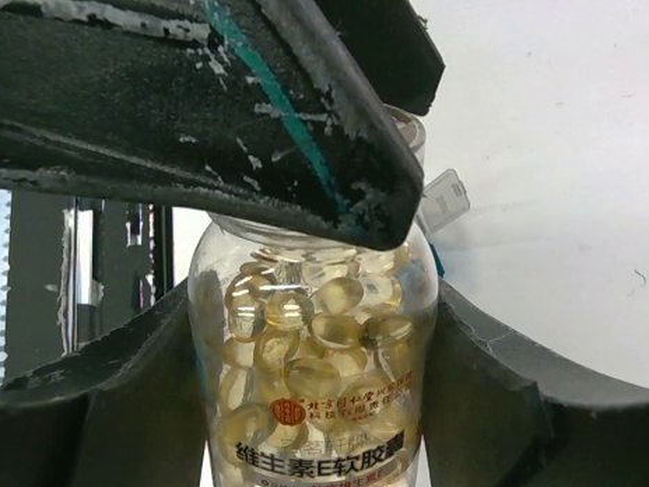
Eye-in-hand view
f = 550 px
viewer distance to point (386, 56) (cm) = 12.6
camera range to point (195, 58) (cm) = 6.3
lens-to-point (279, 206) distance (cm) = 7.3
lens-to-point (190, 177) distance (cm) = 7.2
farther from camera (point (307, 456) vs point (501, 179)) = point (501, 179)
